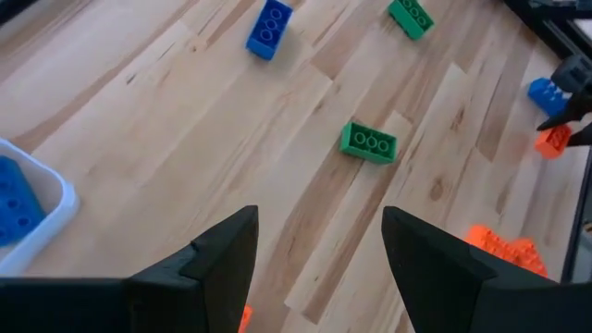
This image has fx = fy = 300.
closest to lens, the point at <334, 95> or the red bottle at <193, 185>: Not in the image.
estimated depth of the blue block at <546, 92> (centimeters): 50.0
